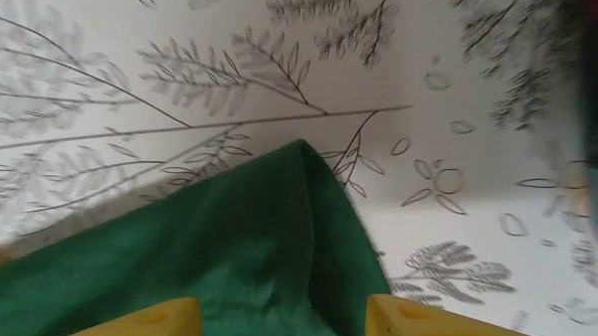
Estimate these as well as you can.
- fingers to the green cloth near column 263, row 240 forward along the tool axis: 2.5cm.
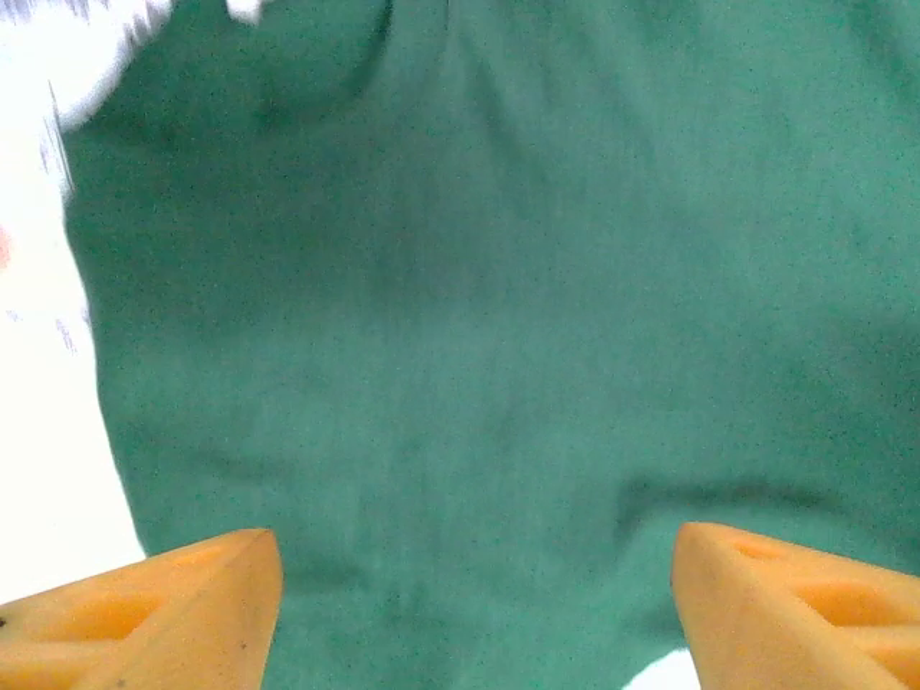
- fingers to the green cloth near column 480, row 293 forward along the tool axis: 14.8cm.
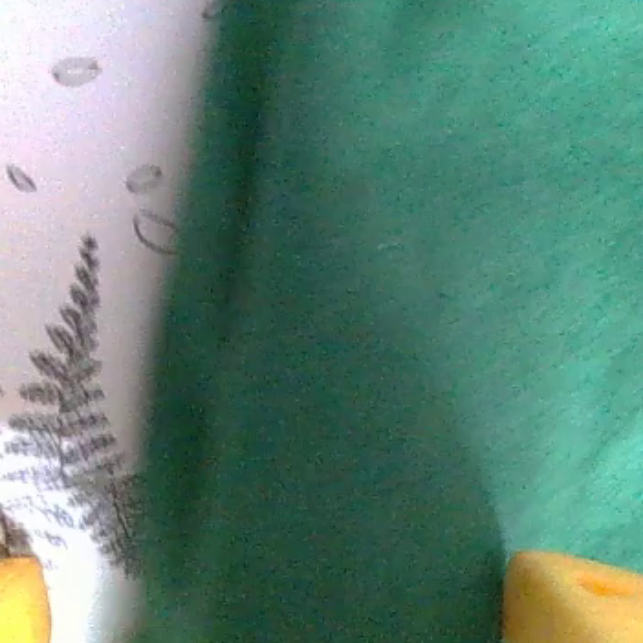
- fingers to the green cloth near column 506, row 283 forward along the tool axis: 3.3cm.
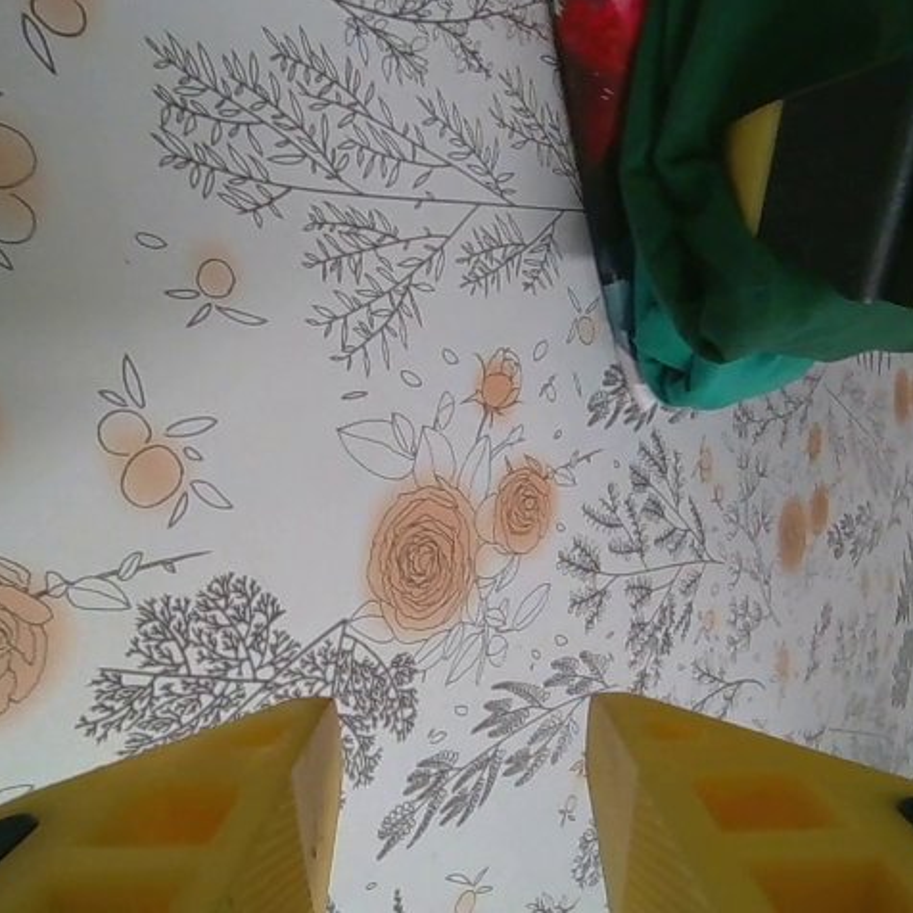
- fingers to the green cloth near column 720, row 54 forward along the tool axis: 16.4cm.
